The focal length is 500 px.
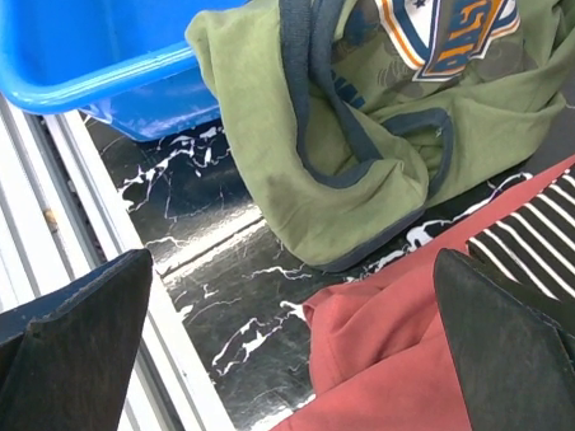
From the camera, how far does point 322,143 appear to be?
307 mm

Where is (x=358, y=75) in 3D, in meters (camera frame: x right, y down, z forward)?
(0.048, -0.094, 0.331)

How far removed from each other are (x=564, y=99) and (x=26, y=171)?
432 mm

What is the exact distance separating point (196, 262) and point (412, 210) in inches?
6.48

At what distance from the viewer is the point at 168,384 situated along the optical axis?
1.172 ft

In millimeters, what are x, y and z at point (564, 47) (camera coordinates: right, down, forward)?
(202, -122, 351)

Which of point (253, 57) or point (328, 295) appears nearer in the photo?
point (253, 57)

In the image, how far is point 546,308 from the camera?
96mm

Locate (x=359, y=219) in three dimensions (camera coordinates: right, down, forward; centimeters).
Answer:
(4.7, 0.2, 32.2)

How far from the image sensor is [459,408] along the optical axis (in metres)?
0.275

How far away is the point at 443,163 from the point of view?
0.343 m

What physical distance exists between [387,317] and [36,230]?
286 mm

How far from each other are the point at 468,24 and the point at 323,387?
0.797 feet

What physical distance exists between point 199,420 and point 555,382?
1.006ft

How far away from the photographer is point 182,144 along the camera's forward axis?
409 mm

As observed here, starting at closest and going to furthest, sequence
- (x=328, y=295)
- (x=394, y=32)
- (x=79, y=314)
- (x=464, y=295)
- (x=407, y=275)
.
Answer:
(x=79, y=314) → (x=464, y=295) → (x=394, y=32) → (x=407, y=275) → (x=328, y=295)

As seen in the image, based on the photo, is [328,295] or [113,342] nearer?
[113,342]

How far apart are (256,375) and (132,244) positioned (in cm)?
13.9

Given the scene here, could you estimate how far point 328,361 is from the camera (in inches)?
12.11

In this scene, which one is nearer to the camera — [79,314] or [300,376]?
[79,314]

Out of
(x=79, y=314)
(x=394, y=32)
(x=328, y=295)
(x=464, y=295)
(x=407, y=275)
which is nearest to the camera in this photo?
(x=79, y=314)

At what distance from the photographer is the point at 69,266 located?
394 millimetres

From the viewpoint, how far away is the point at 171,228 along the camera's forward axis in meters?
0.389
